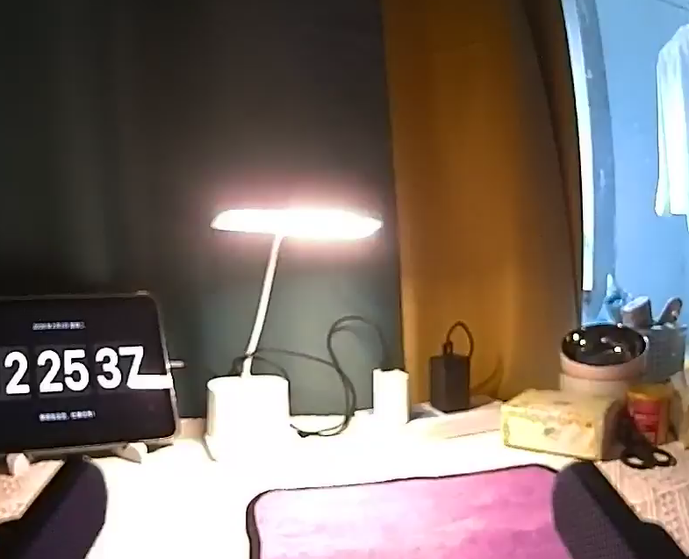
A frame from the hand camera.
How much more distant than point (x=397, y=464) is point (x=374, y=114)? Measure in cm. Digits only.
12.1

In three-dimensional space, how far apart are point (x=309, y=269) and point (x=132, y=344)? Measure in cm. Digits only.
22.8

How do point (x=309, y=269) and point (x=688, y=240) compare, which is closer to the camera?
point (x=309, y=269)

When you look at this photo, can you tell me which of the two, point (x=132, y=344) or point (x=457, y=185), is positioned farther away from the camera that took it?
point (x=457, y=185)

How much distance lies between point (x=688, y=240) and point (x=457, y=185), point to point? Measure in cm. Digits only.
205.8

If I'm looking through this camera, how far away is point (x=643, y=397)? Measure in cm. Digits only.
53.6

